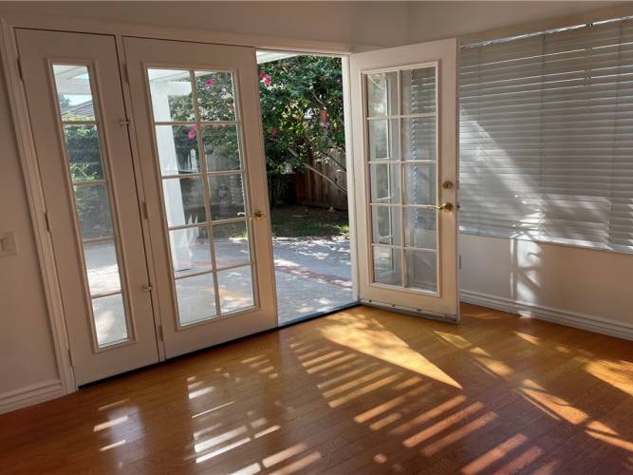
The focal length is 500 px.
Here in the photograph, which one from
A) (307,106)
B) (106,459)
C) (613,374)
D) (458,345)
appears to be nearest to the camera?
(106,459)

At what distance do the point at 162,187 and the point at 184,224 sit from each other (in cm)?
27

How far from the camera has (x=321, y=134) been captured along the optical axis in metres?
7.42

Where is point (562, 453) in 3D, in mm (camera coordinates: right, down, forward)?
(1067, 937, 2151)

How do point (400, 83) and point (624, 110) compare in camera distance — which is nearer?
point (624, 110)

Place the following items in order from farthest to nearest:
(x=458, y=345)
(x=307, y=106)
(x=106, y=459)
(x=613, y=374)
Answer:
(x=307, y=106) > (x=458, y=345) > (x=613, y=374) > (x=106, y=459)

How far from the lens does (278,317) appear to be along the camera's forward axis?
157 inches

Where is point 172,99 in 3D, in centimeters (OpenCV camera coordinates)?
(-89, -86, 316)

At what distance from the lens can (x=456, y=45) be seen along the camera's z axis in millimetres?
3280

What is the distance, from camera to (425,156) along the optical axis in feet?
12.3

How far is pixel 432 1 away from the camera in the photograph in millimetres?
3941

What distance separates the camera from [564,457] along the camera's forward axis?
2.12 meters

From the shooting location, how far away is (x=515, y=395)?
2648mm

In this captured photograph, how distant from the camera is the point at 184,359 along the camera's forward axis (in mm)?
3365

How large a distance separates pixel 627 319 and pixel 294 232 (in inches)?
208

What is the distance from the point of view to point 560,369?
114 inches

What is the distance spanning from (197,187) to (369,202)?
4.47 feet

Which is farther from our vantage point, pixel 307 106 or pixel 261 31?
pixel 307 106

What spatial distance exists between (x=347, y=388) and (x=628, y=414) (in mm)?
1417

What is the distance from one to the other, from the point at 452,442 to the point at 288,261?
4.12 meters

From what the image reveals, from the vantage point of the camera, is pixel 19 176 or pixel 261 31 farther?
pixel 261 31

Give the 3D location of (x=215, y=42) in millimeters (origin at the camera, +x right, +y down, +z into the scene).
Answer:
(-637, -1238, 3224)

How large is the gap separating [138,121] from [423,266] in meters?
2.22
